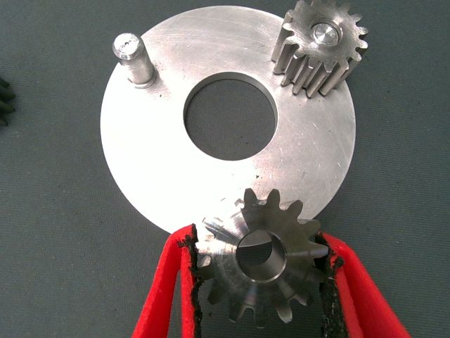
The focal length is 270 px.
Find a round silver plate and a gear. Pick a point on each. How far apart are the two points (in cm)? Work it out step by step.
Round silver plate: at (171, 181), depth ≈ 13.2 cm
Gear: at (320, 46), depth ≈ 12.0 cm
Gap in the image plane ≈ 9.1 cm
Depth gap = 13.2 − 12.0 = 1.2 cm
Distance = √(gap in the image plane² + depth gap²) = √(9.1² + 1.2²) = 9.2 cm
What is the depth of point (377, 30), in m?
0.16
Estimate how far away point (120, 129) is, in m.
0.14
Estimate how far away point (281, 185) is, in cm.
13.4
